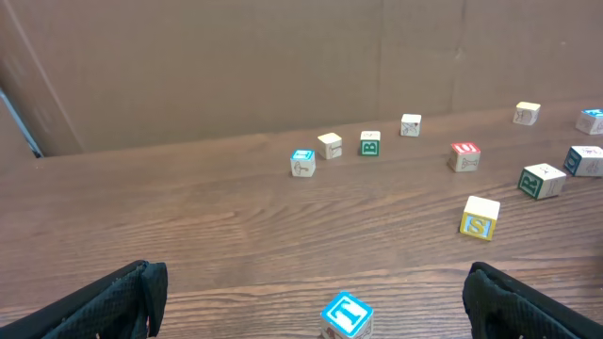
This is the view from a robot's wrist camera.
Report the horizontal and vertical correction that brings the gripper in line with the blue-faced cube at column 346, row 324. I need it in cm. No need to be exact. Say it as you would aloud.
Answer: Three centimetres right, thirteen centimetres down
whats the distance gripper tips -> the green-marked cube at column 369, row 136
I need it in cm. No need to be exact. Say it as you would aloud.
Answer: Forty-two centimetres
Lateral shift needed to align the end effector with the pale cube at column 464, row 159 in cm? No need to be exact. Say it as you would aloud.
Answer: Twenty-two centimetres right
How far must the jaws travel forward to reach the level of the blue-faced cube at column 346, row 324 in cm? No need to be exact. Say it as you would aloud.
Answer: Eight centimetres
